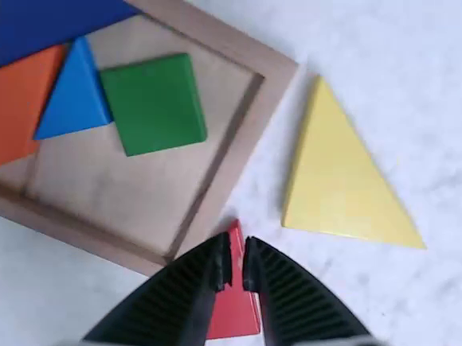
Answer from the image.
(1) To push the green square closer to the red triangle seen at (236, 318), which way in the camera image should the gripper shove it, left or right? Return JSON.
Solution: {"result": "right"}
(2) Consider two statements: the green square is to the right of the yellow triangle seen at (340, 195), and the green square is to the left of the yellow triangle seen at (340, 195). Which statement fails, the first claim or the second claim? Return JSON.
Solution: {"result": "the first claim"}
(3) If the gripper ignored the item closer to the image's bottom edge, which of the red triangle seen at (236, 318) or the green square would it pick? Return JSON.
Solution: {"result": "the green square"}
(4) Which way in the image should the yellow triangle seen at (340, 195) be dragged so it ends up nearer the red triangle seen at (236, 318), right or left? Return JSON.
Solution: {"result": "left"}
